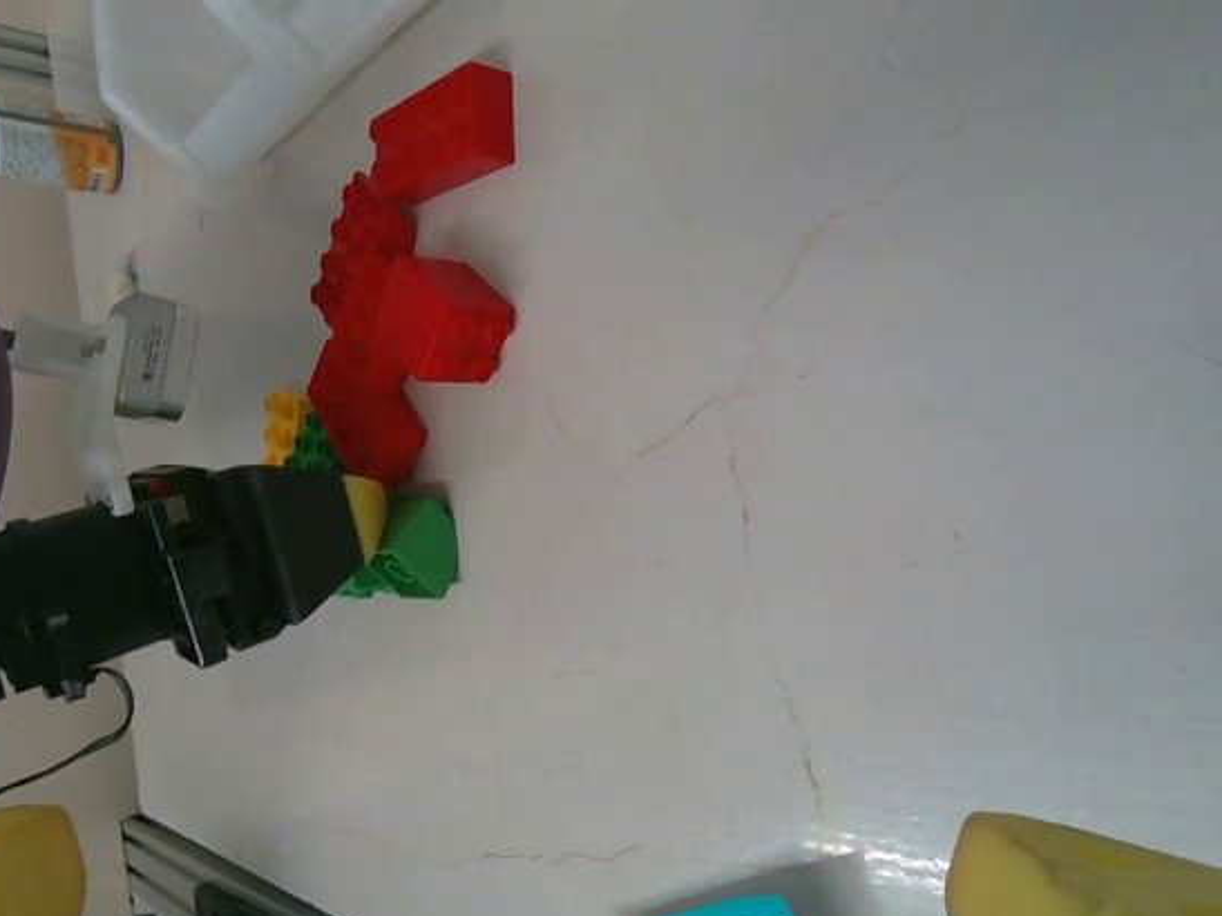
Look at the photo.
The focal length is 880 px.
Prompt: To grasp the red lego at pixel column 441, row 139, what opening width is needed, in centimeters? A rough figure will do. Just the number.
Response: 4

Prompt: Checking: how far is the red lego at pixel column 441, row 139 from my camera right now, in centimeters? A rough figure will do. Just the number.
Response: 31

